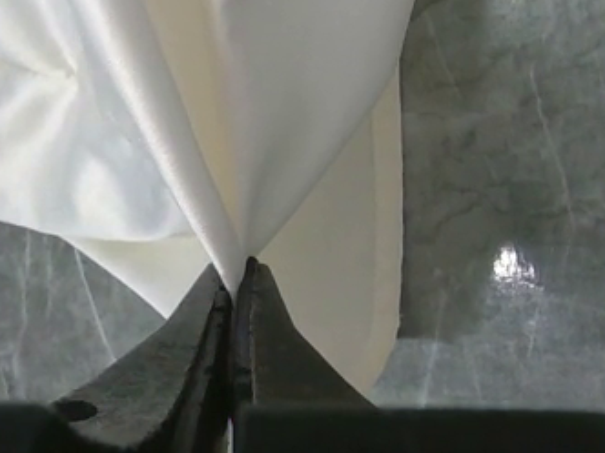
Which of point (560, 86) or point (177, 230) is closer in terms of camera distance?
point (560, 86)

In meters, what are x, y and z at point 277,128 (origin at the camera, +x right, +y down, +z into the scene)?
(-0.006, -0.022, 0.156)

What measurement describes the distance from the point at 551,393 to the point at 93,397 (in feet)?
0.447

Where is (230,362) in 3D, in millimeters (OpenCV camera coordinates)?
(-10, 19, 99)

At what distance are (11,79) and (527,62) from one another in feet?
0.618

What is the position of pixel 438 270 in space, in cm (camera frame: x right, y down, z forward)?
(3.6, 1.1, 19.3)

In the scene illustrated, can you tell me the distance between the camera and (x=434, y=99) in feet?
0.594

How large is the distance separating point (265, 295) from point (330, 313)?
0.075 m

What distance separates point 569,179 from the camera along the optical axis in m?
0.168

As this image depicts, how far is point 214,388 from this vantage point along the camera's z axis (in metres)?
0.084

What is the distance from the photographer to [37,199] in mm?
263

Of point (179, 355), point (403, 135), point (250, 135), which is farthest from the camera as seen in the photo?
point (403, 135)

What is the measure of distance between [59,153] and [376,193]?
0.124 meters

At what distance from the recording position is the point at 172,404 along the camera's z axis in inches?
3.08

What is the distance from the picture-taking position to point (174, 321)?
0.358 feet

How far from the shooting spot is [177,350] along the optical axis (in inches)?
3.79

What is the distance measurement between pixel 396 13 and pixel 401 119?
0.029m

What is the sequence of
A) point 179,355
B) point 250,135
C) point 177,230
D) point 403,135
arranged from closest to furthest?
point 179,355
point 250,135
point 403,135
point 177,230

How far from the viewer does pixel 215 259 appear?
0.443ft

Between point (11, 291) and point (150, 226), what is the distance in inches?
4.40

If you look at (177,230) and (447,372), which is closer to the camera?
(447,372)

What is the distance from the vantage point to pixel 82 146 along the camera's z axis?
0.245 metres

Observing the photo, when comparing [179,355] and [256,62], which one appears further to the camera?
[256,62]
